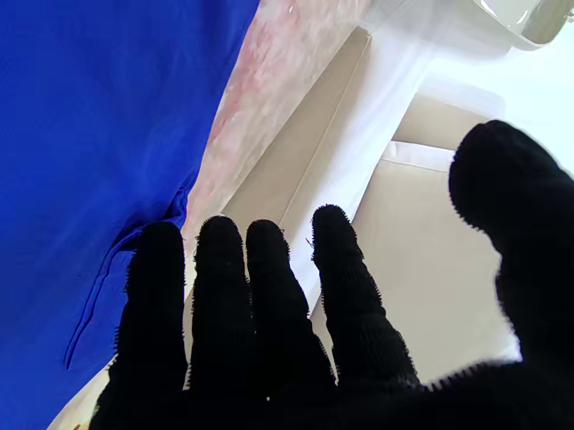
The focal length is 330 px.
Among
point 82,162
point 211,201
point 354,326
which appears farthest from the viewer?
point 211,201

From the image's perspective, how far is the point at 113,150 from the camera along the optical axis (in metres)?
0.199

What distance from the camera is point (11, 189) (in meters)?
0.154

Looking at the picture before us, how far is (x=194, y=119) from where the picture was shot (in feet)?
0.830

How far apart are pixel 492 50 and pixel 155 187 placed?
54.4 cm

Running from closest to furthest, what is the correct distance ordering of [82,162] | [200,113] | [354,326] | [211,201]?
[354,326] → [82,162] → [200,113] → [211,201]

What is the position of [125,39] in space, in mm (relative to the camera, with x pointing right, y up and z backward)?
(-81, 89, -163)

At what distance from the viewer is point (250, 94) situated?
0.326 m

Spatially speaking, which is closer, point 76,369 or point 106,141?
point 106,141

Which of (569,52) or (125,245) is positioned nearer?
(125,245)

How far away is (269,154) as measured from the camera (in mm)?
445

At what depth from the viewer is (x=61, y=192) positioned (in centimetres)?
18.2

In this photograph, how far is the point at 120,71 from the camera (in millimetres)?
171

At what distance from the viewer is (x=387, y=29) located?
53.9cm

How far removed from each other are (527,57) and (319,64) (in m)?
0.329

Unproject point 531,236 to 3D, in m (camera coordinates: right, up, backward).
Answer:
(0.046, -0.004, -0.061)

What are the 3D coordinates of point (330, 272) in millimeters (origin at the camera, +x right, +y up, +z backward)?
(15, -19, -109)

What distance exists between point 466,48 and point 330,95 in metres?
0.231

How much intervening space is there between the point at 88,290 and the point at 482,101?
0.541m

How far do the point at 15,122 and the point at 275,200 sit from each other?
29.7 cm

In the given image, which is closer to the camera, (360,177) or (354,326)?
(354,326)

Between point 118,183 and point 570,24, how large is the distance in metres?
0.697

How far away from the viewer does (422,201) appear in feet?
1.341
